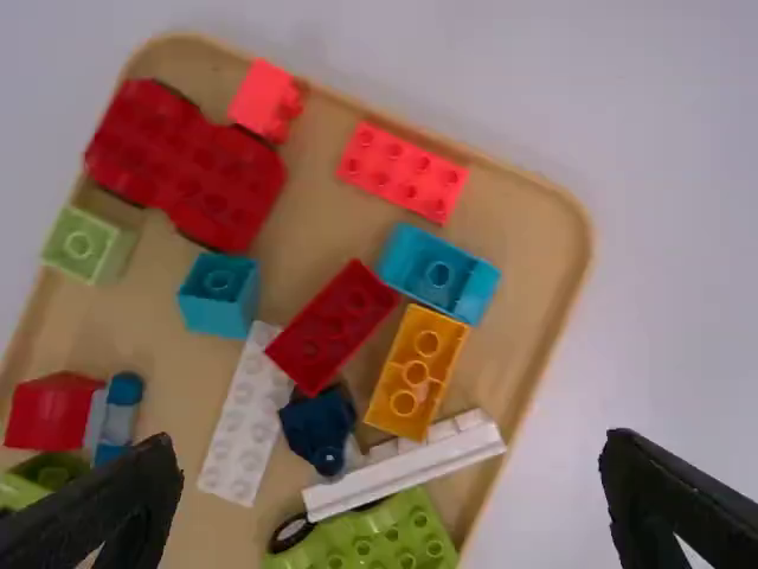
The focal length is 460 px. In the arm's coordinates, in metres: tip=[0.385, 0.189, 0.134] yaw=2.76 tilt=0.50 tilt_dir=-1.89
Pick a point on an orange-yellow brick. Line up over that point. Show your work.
Orange-yellow brick: pixel (418, 370)
Going straight down, the gripper lands at: (401, 369)
Gap right in the image: about 0.009 m
Gap up in the image: about -0.001 m
Image right, in the arm's axes = (cos(yaw), sin(yaw)) = (cos(2.76), sin(2.76)) = (-0.928, 0.372)
Image up, in the arm's axes = (-sin(yaw), cos(yaw)) = (-0.372, -0.928)
Move = gap right * image right + gap up * image up = 0.009 * (-0.928, 0.372) + (-0.001) * (-0.372, -0.928) = (-0.008, 0.004) m
Target = tip + move = (0.385, 0.189) + (-0.008, 0.004) = (0.377, 0.193) m
Distance to move = sqrt((-0.008)^2 + 0.004^2) = 0.009 m
Already lined up (within 0.02 m)? 0.009 < 0.02, so yes
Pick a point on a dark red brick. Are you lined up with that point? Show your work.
Dark red brick: pixel (332, 327)
Going straight down, the gripper lands at: (401, 369)
Gap right in the image: about -0.033 m
Gap up in the image: about 0.021 m
Image right, in the arm's axes = (cos(yaw), sin(yaw)) = (cos(2.76), sin(2.76)) = (-0.928, 0.372)
Image up, in the arm's axes = (-sin(yaw), cos(yaw)) = (-0.372, -0.928)
Move = gap right * image right + gap up * image up = -0.033 * (-0.928, 0.372) + 0.021 * (-0.372, -0.928) = (0.023, -0.032) m
Target = tip + move = (0.385, 0.189) + (0.023, -0.032) = (0.408, 0.157) m
Distance to move = sqrt(0.023^2 + (-0.032)^2) = 0.039 m
Lined up (within 0.02 m)? 0.039 >= 0.02, so no
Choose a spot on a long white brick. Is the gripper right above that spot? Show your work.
Long white brick: pixel (245, 419)
Going straight down, the gripper lands at: (401, 369)
Gap right in the image: about -0.084 m
Gap up in the image: about -0.028 m
Image right, in the arm's axes = (cos(yaw), sin(yaw)) = (cos(2.76), sin(2.76)) = (-0.928, 0.372)
Image up, in the arm's axes = (-sin(yaw), cos(yaw)) = (-0.372, -0.928)
Move = gap right * image right + gap up * image up = -0.084 * (-0.928, 0.372) + (-0.028) * (-0.372, -0.928) = (0.088, -0.005) m
Target = tip + move = (0.385, 0.189) + (0.088, -0.005) = (0.473, 0.184) m
Distance to move = sqrt(0.088^2 + (-0.005)^2) = 0.088 m
Lined up (within 0.02 m)? 0.088 >= 0.02, so no
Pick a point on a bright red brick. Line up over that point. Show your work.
Bright red brick: pixel (404, 171)
Going straight down, the gripper lands at: (401, 369)
Gap right in the image: about 0.003 m
Gap up in the image: about 0.103 m
Image right, in the arm's axes = (cos(yaw), sin(yaw)) = (cos(2.76), sin(2.76)) = (-0.928, 0.372)
Image up, in the arm's axes = (-sin(yaw), cos(yaw)) = (-0.372, -0.928)
Move = gap right * image right + gap up * image up = 0.003 * (-0.928, 0.372) + 0.103 * (-0.372, -0.928) = (-0.041, -0.094) m
Target = tip + move = (0.385, 0.189) + (-0.041, -0.094) = (0.344, 0.095) m
Distance to move = sqrt((-0.041)^2 + (-0.094)^2) = 0.103 m
Already lined up (within 0.02 m)? 0.103 >= 0.02, so no
